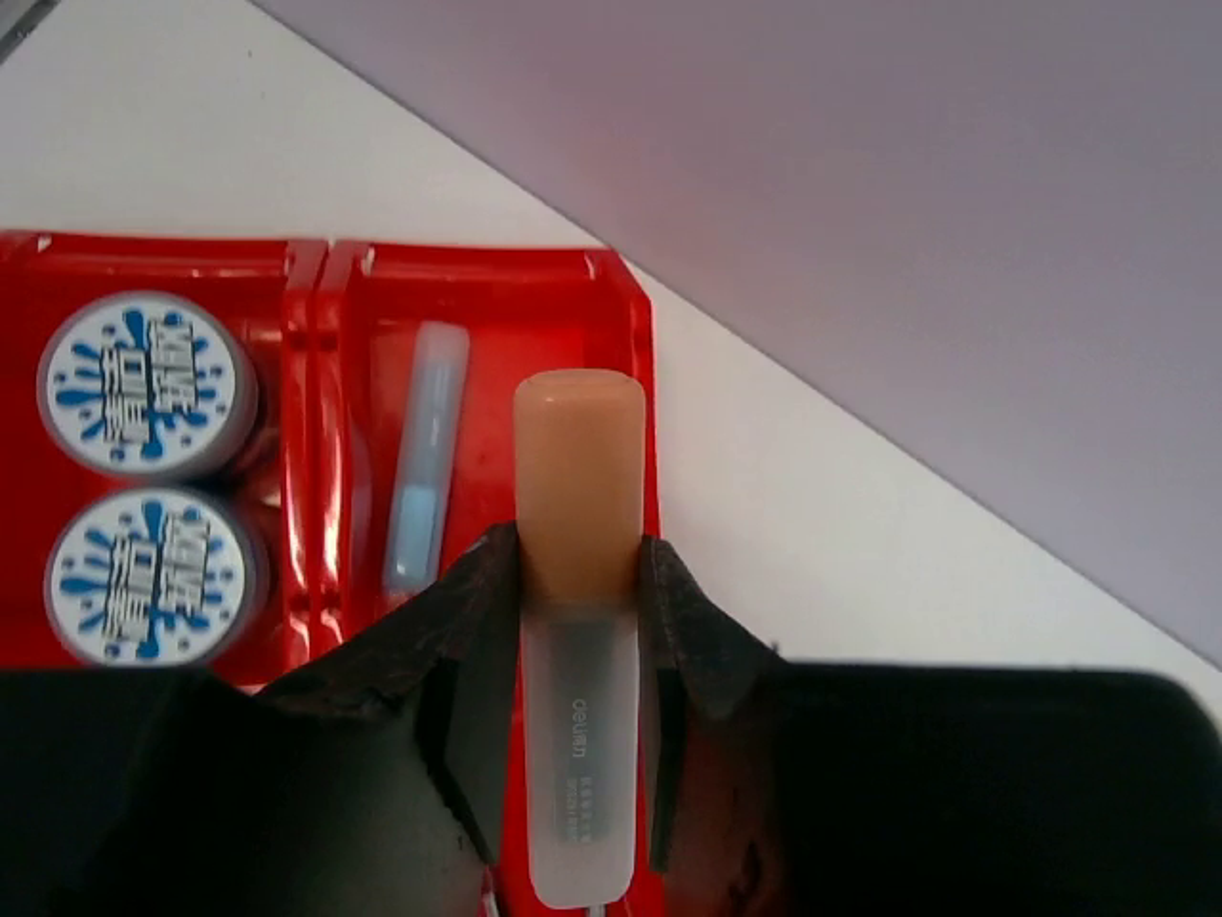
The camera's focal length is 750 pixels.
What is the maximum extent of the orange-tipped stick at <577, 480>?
It measures roughly 4.5 centimeters.

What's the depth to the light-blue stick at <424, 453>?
32.0 centimeters or so.

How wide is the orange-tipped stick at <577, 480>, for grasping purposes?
Something like 2.4 centimeters.

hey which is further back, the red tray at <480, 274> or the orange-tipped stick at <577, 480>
Probably the red tray.

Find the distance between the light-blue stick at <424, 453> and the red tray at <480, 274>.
The distance is about 7.9 centimeters.

